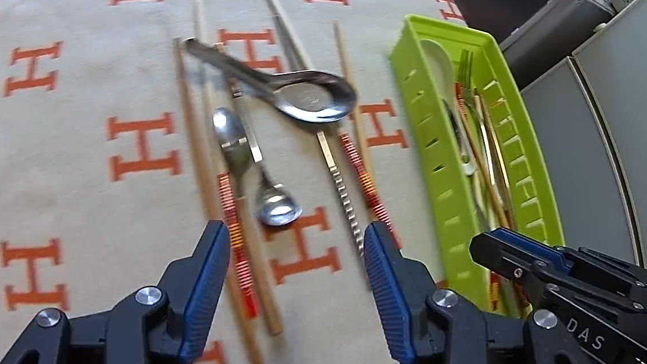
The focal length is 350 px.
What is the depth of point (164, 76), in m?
0.24
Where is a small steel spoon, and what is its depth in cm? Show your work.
Position in the image: (276, 207)
Endpoints: (214, 111), (287, 224)
Size in the image = √((287 - 214)² + (224 - 111)²) = 135 px
True size ≈ 8.8 cm
Distance = focal length × true size / size in the image = 350 × 8.8 / 135 = 22.8 cm
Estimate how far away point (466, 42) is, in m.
0.31
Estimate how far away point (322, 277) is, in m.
0.21
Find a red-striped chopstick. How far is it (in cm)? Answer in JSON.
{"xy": [225, 197], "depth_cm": 21.1}
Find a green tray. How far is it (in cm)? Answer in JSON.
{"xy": [535, 209], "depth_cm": 25.7}
